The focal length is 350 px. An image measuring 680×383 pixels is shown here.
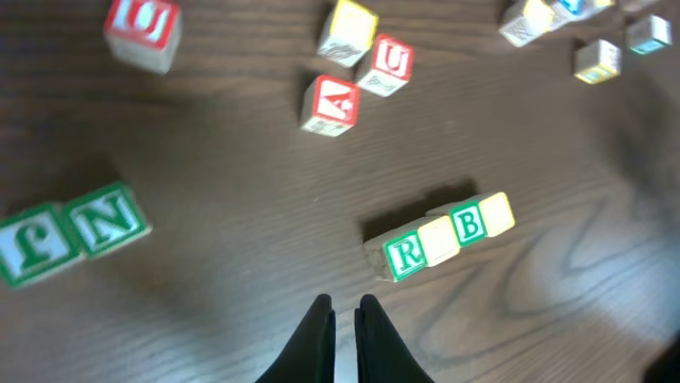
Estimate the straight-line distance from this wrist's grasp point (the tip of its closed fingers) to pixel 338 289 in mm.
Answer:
158

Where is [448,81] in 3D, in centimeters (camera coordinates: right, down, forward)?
(9.6, -10.0, 31.2)

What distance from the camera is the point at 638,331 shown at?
379 millimetres

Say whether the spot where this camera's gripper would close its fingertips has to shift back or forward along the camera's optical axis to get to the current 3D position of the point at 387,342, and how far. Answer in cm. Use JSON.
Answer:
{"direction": "back", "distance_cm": 2.9}

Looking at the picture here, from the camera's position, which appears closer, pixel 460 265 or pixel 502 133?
pixel 460 265

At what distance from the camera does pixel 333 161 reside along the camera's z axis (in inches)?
10.17

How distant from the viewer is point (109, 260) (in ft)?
0.65

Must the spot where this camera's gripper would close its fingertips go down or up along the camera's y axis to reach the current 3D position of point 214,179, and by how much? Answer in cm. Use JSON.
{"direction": "up", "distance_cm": 4.2}

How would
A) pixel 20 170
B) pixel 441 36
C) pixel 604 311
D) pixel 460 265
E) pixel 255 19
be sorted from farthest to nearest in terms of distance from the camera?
pixel 604 311
pixel 441 36
pixel 460 265
pixel 255 19
pixel 20 170

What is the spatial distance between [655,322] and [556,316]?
165 millimetres

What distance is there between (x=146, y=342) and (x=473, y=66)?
0.34 m

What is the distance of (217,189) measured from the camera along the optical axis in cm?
22.4

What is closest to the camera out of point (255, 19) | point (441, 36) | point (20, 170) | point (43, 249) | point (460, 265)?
point (43, 249)

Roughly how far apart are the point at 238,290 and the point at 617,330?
39.9cm

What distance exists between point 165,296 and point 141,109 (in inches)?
4.54

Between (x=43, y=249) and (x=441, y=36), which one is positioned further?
(x=441, y=36)

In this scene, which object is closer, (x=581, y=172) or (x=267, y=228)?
(x=267, y=228)

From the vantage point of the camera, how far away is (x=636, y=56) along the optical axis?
1.453ft

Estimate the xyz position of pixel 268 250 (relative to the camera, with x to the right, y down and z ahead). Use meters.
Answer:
(-0.050, 0.039, 0.232)

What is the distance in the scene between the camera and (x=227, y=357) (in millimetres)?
215

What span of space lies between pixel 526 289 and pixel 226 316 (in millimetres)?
267

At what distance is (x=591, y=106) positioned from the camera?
0.39 metres

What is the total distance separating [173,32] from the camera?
0.663 feet

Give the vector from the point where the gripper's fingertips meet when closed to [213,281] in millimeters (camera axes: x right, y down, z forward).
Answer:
(-81, 23, 122)

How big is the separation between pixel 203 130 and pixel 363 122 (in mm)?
119

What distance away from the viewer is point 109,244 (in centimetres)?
17.2

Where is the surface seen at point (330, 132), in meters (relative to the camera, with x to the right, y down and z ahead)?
(-0.008, -0.043, 0.249)
